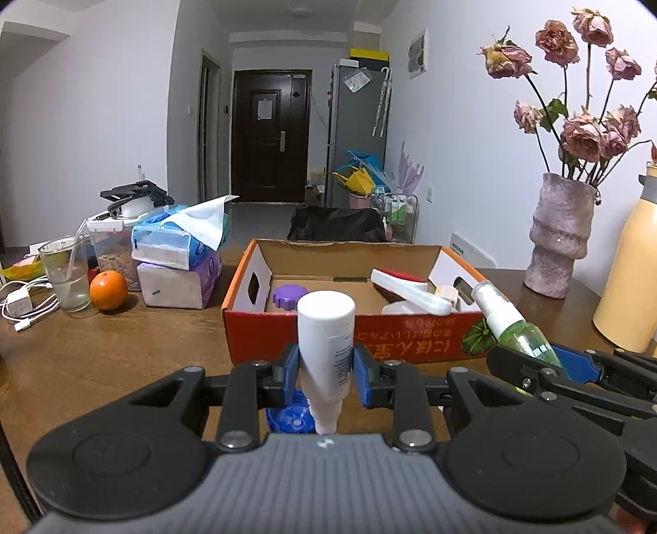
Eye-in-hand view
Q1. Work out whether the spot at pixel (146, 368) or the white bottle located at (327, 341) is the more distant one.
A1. the spot at pixel (146, 368)

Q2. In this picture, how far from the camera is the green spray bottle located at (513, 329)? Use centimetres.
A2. 16.0 cm

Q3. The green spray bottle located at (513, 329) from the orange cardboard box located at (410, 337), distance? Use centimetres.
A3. 15.9 cm

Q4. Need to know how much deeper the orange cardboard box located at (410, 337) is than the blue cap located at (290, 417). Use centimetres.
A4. 6.5 cm

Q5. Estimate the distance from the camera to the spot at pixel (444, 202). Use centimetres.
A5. 161.7 cm

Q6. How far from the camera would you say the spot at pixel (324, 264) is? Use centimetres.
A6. 51.7 cm

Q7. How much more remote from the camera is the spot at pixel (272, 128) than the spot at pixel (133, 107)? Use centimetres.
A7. 223.4 cm

